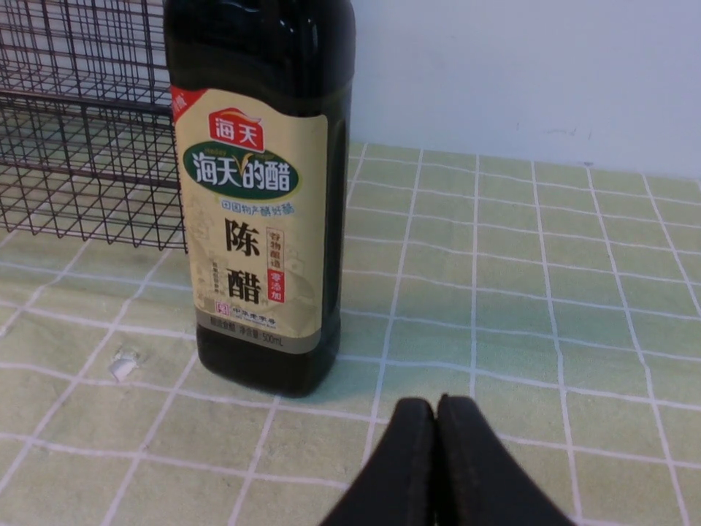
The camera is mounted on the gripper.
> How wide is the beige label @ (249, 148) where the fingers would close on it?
6.3cm
